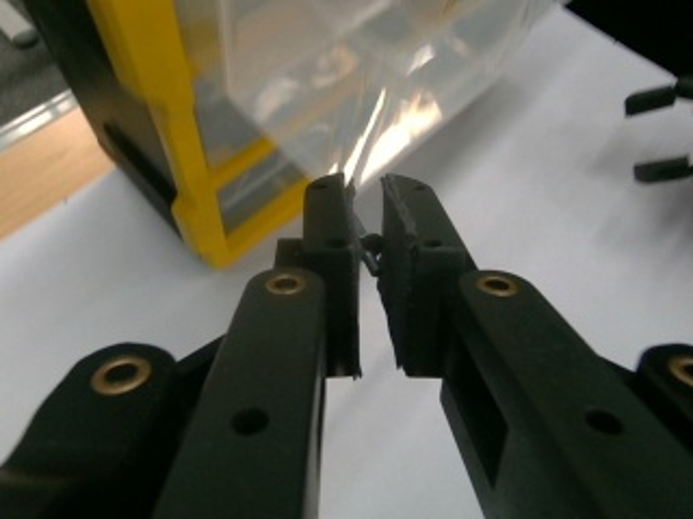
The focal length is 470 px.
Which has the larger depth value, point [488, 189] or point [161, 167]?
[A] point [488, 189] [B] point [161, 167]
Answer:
A
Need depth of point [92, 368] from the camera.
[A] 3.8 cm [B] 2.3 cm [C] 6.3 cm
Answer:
C
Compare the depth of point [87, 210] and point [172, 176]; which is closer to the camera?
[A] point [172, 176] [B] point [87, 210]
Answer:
A
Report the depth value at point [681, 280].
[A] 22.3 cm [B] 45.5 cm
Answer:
B
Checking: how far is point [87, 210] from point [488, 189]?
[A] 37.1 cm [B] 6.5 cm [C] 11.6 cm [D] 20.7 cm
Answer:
A
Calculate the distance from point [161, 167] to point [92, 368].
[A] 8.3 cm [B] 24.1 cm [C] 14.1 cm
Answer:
B
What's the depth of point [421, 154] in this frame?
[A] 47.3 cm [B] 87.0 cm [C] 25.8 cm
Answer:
A
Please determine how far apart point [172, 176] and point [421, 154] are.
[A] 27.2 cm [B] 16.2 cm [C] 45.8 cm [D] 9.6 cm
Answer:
A
